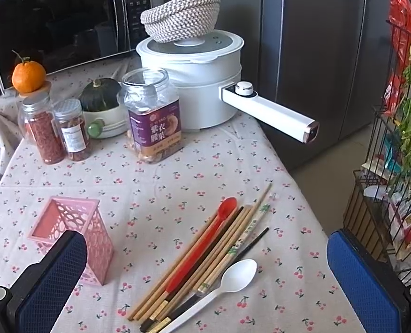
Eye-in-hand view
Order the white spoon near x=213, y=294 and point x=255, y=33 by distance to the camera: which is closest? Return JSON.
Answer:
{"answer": "white spoon near x=213, y=294"}
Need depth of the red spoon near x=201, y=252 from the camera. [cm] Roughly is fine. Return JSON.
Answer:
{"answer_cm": 39}
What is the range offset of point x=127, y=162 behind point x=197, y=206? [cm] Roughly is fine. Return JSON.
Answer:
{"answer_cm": 9}
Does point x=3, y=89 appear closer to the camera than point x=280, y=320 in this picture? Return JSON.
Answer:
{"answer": false}
